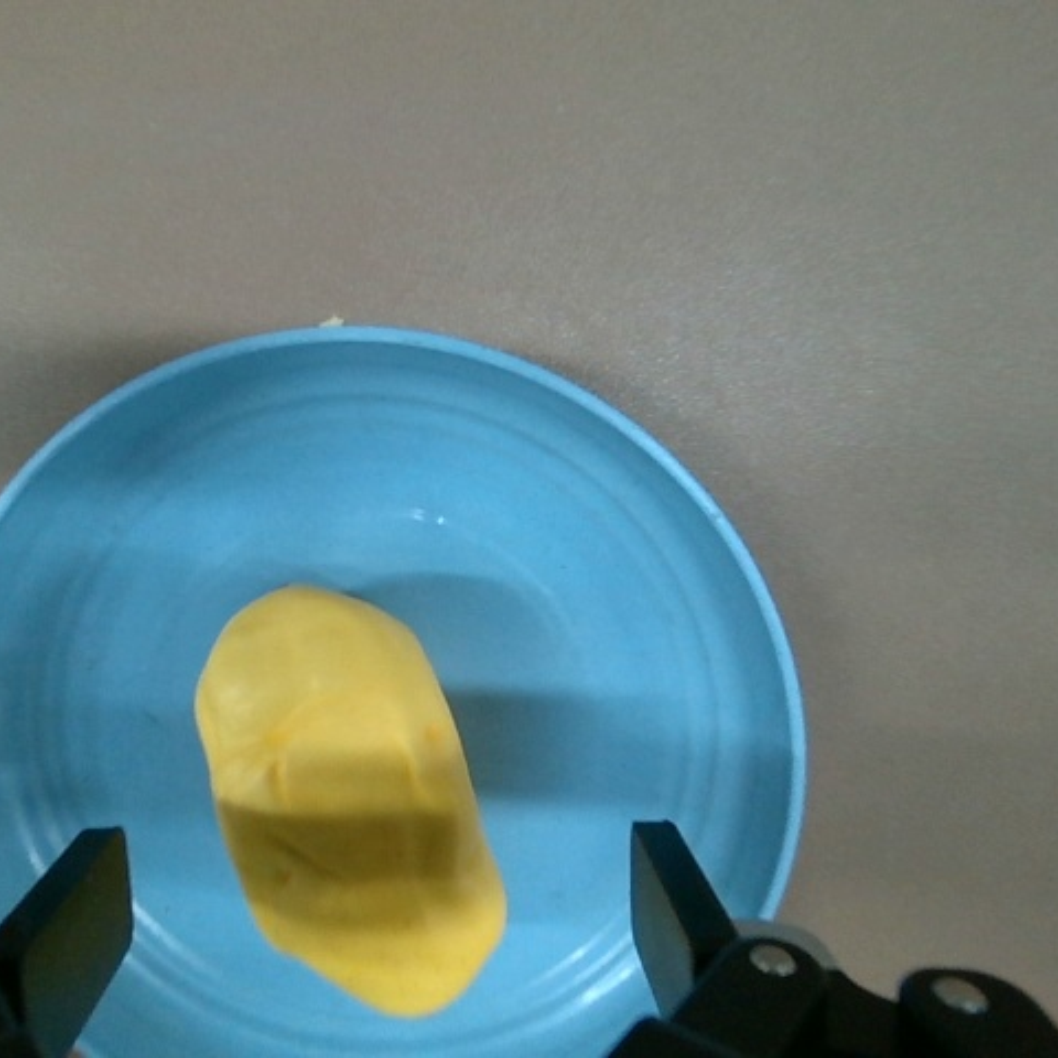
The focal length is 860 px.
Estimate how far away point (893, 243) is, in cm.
18.8
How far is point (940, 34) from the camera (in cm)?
18.1
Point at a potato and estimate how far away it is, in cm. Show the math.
Pixel: (351, 799)
Endpoints: (226, 839), (467, 769)
Size in pixels = √((467 - 226)² + (839 - 769)²) = 251 px
Physical size ≈ 4.8 cm
Distance from the camera = focal length · physical size / size in pixels = 860 · 4.8 / 251 = 16.4 cm
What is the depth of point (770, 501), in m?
0.199
